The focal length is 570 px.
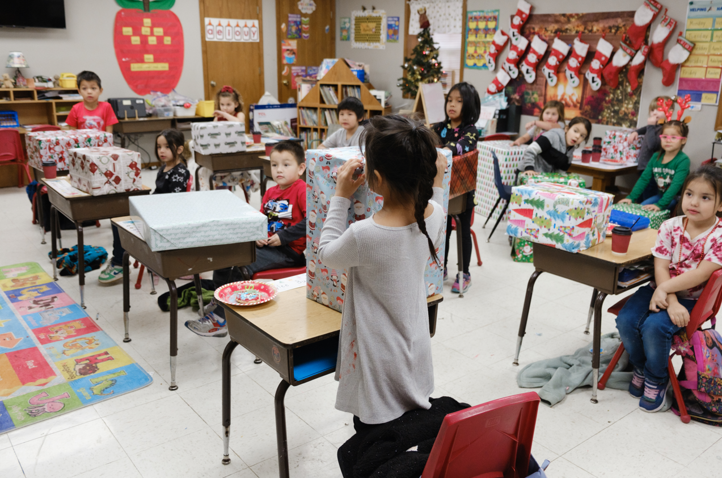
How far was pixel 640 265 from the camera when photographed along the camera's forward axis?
2637 mm

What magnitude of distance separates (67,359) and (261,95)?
7.00 meters

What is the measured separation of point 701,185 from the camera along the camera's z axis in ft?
7.75

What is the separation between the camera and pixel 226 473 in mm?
2135

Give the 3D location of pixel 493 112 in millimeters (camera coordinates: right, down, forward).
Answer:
(1569, -1492, 6773)

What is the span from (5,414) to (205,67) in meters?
6.94

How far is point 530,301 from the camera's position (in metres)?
2.84

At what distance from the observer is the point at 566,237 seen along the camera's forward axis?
8.41 feet

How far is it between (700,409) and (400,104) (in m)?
6.77

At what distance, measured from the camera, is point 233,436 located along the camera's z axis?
2.35 meters

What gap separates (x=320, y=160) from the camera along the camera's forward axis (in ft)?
5.83

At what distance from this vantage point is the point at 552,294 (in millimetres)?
3889

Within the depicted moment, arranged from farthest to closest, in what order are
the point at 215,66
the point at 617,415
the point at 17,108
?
the point at 215,66, the point at 17,108, the point at 617,415

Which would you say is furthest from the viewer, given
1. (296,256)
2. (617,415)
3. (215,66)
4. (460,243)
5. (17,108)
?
(215,66)

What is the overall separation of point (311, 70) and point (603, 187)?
5927 mm

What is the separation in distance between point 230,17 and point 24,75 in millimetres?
3025

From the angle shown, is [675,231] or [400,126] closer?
[400,126]

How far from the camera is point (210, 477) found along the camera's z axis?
2.11m

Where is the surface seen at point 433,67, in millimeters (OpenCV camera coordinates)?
(883, -2102, 7020)

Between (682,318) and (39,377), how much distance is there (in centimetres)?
293

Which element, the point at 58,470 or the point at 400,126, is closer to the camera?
the point at 400,126

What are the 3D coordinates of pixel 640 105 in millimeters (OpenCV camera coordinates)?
(2831, -1347, 5801)
